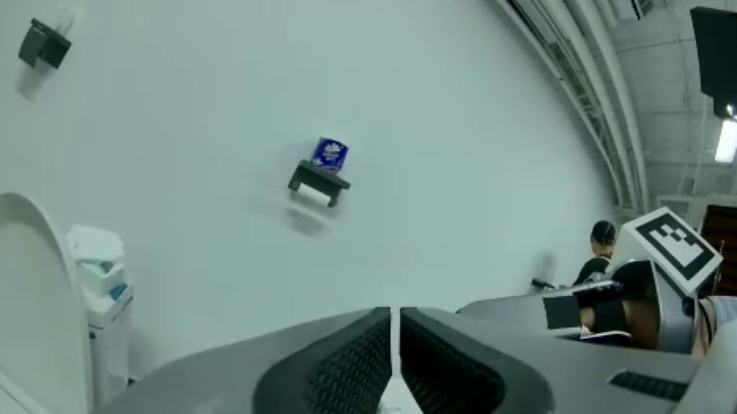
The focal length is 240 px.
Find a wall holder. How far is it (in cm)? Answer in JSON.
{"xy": [311, 175], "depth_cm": 75.3}
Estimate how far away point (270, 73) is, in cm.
67.8
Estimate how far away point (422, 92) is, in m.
0.968
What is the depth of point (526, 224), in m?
1.445
